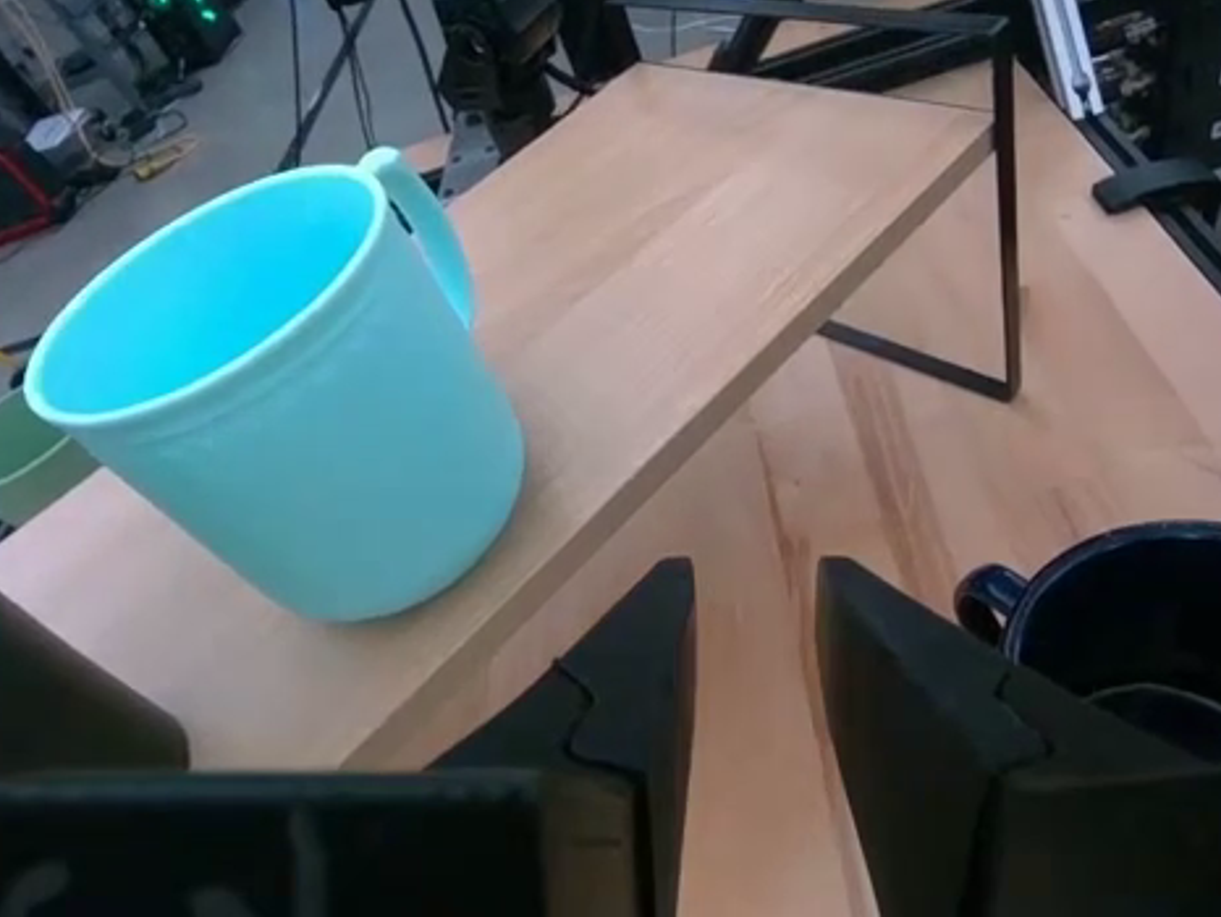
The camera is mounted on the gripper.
need width of the cyan mug at x=258, y=365 About 0.113 metres.
Checking: how far is the thin dark bracket at x=978, y=27 from my camera right now? About 0.276 metres.
Which lies at the greater depth: the black cup at x=1193, y=617 or the cyan mug at x=258, y=365? The black cup.
